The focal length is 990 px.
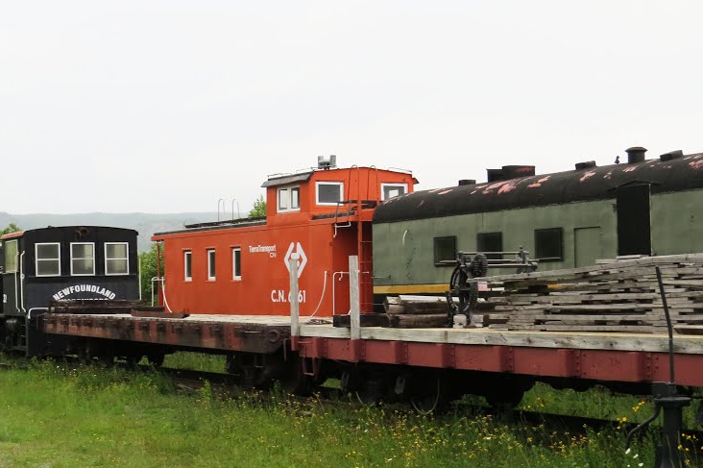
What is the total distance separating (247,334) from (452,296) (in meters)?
3.46

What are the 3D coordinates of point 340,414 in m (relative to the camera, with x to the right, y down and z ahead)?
(-0.13, 2.16, 11.80)

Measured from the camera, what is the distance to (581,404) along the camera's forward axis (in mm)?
13120

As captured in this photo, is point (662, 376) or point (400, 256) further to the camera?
point (400, 256)

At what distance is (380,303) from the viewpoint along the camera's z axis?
18.7 metres

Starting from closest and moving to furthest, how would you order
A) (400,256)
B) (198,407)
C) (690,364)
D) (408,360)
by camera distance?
(690,364) → (408,360) → (198,407) → (400,256)

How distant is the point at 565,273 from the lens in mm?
9765

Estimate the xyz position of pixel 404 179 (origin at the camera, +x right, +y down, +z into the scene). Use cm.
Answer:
(120, -123, 2234)

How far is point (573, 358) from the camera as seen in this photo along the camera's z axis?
9.26 metres

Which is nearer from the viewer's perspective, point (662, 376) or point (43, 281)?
point (662, 376)

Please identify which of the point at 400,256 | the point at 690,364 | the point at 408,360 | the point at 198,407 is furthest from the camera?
the point at 400,256

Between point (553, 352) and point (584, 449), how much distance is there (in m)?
0.95

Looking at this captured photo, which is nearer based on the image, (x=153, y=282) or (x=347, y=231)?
(x=347, y=231)

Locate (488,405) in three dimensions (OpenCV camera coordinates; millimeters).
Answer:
(1764, 2206, 12771)

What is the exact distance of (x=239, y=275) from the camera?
21763 millimetres

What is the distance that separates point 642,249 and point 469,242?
347cm

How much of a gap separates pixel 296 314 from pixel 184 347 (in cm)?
492

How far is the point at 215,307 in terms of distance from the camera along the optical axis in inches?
886

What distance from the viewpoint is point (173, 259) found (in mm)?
24256

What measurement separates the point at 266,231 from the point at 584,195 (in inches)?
315

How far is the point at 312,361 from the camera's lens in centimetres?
1377

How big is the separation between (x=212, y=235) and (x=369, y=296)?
5047mm

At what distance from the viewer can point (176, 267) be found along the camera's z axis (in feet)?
79.4
